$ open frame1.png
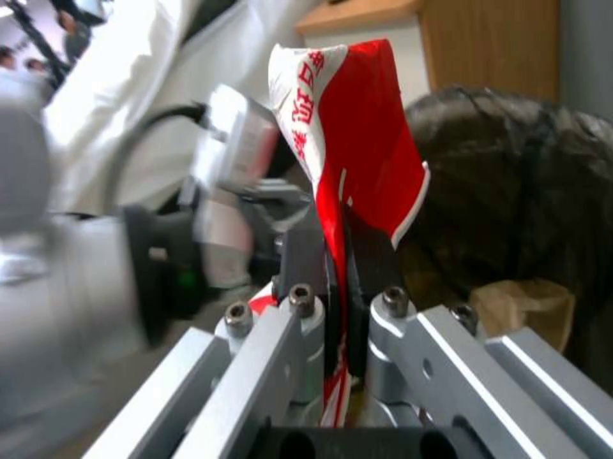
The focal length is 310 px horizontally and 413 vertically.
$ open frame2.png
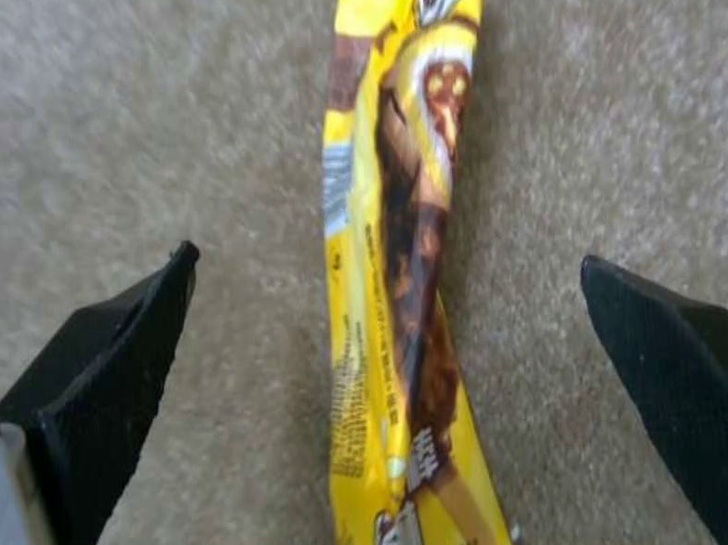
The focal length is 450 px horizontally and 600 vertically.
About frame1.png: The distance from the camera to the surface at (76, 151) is five hundred sixty-seven millimetres.
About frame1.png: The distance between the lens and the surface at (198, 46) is six hundred fifty-five millimetres.
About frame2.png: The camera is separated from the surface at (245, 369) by one hundred seventy-three millimetres.
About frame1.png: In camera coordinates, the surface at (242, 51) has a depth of six hundred eighty-two millimetres.
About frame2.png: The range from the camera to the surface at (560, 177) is one hundred seventy-nine millimetres.
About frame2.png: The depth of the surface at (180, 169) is one hundred eighty-nine millimetres.
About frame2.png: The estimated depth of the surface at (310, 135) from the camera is one hundred eighty-five millimetres.
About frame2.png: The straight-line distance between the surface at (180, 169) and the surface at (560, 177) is one hundred fifty-four millimetres.
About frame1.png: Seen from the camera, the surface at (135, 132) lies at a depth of six hundred seven millimetres.
